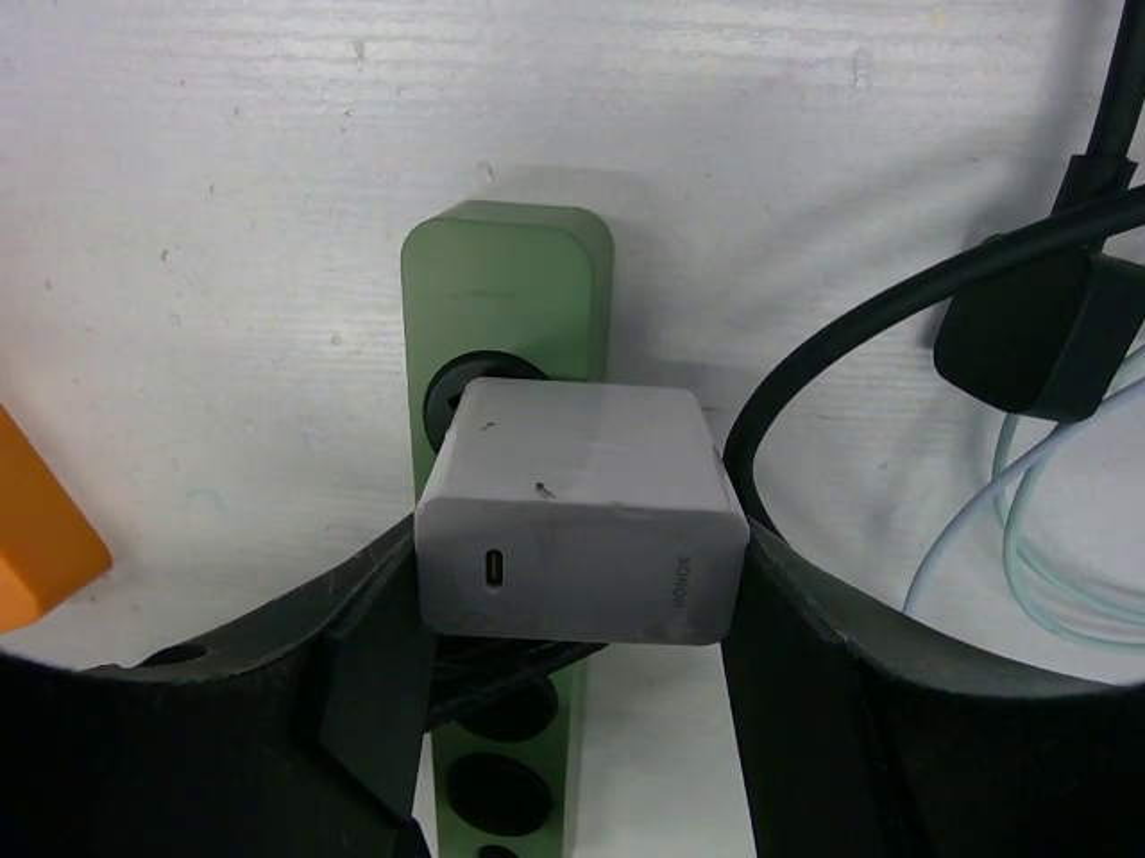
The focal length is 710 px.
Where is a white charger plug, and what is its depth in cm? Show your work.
Pixel: (578, 517)
Edge pixels: (419, 503), (745, 520)
Size in the image = √((745 − 419)² + (520 − 503)²) = 326 px
Real size ≈ 5.3 cm
Depth = focal length × real size / size in the image = 710 × 5.3 / 326 = 11.5 cm
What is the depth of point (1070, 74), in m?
0.147
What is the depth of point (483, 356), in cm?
16.3
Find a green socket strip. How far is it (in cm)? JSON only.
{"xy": [510, 277], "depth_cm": 15.7}
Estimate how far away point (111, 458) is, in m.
0.237
